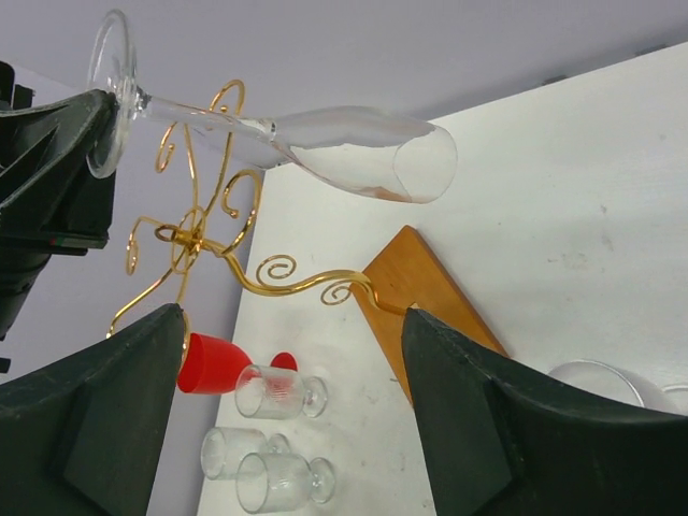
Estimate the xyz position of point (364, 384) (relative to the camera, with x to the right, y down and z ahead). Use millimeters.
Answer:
(26, 165, 616)

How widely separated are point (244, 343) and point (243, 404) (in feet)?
0.809

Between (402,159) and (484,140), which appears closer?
(402,159)

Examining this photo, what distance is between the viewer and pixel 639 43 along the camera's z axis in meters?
0.483

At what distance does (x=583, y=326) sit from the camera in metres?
0.451

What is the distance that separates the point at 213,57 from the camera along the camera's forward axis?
59.8 cm

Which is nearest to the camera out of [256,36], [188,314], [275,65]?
[256,36]

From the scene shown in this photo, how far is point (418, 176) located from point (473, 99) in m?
0.384

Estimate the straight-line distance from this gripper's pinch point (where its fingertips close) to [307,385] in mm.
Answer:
556

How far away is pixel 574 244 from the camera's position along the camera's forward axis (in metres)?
0.476

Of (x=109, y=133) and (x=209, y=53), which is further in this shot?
(x=209, y=53)

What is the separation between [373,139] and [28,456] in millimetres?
235

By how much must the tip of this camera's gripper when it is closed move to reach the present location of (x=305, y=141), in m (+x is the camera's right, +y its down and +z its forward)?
(-0.004, -0.080, 0.100)

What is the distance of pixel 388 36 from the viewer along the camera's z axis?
20.70 inches

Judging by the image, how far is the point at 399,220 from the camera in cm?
64.7

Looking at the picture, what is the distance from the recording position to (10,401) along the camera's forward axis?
0.068 metres

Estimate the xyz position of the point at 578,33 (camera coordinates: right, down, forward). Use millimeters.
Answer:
(234, -224, 485)

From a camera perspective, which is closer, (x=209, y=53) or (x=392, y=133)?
(x=392, y=133)

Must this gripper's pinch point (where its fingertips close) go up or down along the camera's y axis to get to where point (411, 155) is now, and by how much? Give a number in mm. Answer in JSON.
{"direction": "up", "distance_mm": 79}

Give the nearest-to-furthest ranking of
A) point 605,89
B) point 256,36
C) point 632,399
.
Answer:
point 632,399
point 605,89
point 256,36

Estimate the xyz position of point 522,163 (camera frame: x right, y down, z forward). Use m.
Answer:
(0.198, -0.105, 0.539)

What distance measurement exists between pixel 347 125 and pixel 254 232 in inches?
26.64

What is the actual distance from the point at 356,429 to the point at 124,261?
45.8cm

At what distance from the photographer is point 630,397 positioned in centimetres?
23.0

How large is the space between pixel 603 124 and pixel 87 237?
0.483 meters

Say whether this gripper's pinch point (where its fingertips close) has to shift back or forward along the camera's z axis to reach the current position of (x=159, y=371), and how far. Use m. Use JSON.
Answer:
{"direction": "back", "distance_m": 0.029}

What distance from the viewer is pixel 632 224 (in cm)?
44.5
